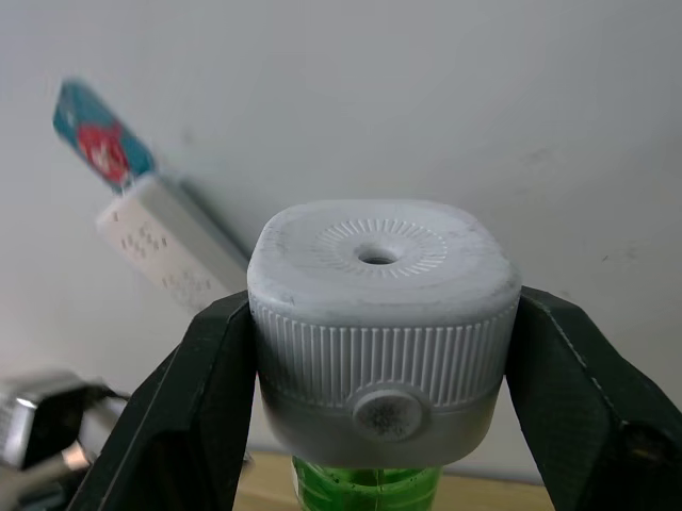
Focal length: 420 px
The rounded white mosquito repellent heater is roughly 4.8 cm across.
